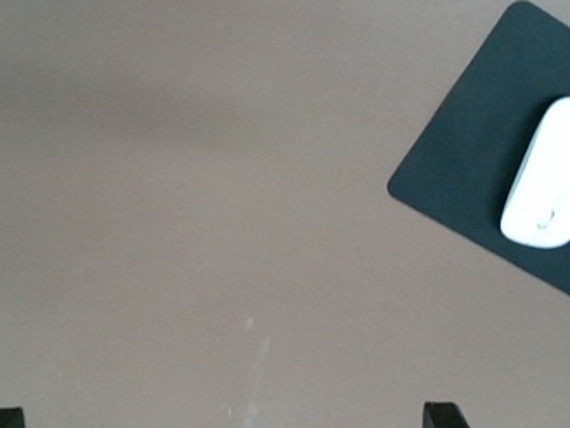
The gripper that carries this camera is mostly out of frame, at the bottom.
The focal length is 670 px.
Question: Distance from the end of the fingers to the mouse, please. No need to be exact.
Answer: Straight-line range from the fingertips to the mouse: 36 centimetres.

